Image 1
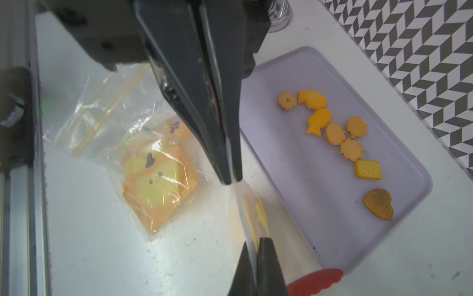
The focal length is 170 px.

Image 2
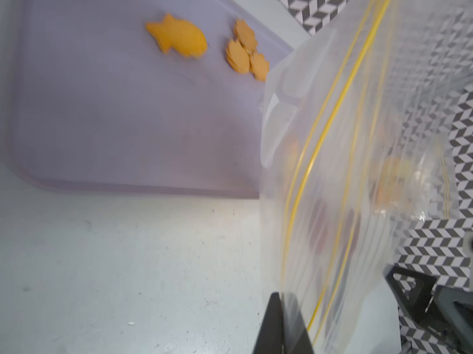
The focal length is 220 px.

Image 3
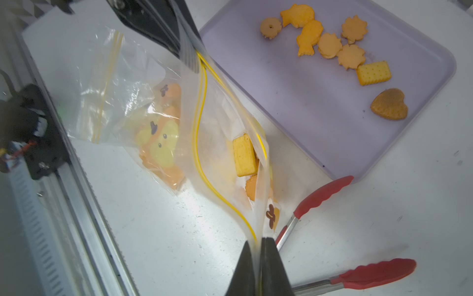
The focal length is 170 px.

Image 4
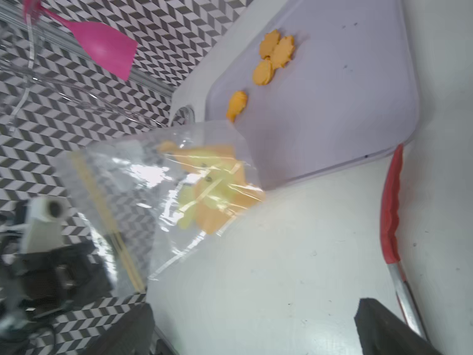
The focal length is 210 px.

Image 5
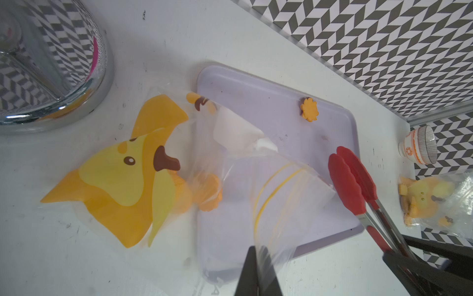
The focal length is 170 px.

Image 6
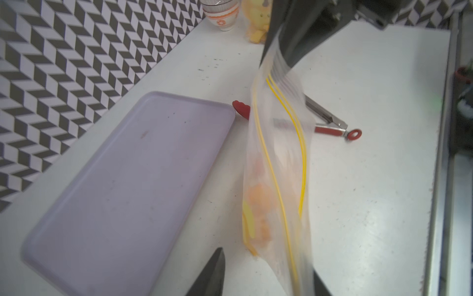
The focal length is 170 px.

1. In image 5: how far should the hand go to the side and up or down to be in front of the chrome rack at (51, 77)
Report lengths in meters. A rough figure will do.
0.17m left; 0.08m up.
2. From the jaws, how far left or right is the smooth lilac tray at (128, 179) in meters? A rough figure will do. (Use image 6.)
0.23m left.
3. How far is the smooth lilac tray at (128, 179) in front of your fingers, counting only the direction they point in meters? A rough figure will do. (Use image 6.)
About 0.21m.
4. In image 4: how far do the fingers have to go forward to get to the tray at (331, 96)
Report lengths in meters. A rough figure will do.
About 0.20m.
